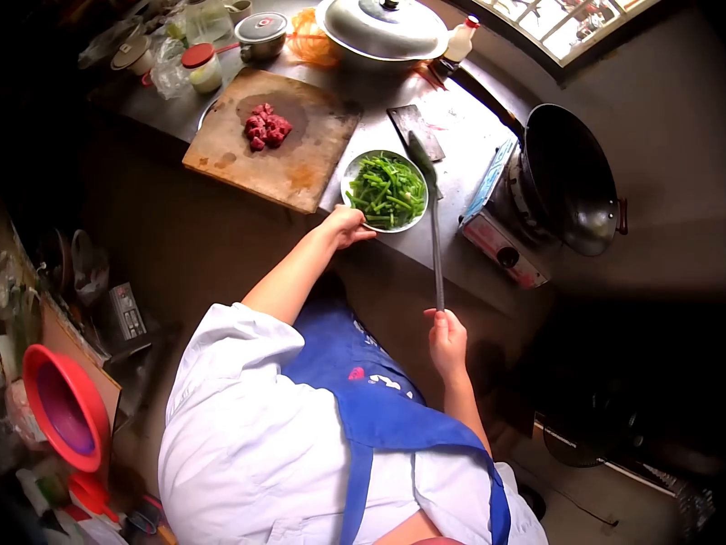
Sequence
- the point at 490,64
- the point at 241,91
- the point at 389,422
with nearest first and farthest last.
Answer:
the point at 389,422 < the point at 241,91 < the point at 490,64

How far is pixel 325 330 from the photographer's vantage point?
0.559 metres

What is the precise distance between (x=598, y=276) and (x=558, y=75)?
65.33 inches

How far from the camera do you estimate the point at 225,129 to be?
530mm

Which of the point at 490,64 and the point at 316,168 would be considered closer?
the point at 316,168

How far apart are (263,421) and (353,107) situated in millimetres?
653

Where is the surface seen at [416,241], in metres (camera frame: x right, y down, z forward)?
(0.120, -0.070, 0.619)

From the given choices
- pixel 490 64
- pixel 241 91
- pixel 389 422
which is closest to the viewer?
pixel 389 422

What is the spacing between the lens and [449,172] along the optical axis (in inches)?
25.48

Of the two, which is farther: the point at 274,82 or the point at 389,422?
the point at 274,82

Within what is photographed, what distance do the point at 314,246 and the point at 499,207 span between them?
41.5 cm

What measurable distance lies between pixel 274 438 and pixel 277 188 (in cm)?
49.1

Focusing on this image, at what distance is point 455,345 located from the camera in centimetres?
43.4

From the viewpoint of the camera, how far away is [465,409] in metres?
0.403

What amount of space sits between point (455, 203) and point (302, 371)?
51.8 centimetres

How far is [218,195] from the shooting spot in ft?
5.285

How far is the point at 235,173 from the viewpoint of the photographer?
1.744 ft

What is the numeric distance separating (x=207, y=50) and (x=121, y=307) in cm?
110.9

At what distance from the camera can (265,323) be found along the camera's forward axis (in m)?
0.329

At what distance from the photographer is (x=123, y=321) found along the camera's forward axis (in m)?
0.875

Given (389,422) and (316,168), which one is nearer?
(389,422)

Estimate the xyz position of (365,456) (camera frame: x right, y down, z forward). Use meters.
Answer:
(0.002, 0.150, 0.191)

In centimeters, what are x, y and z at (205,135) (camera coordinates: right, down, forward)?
(-37.0, -32.1, 52.0)
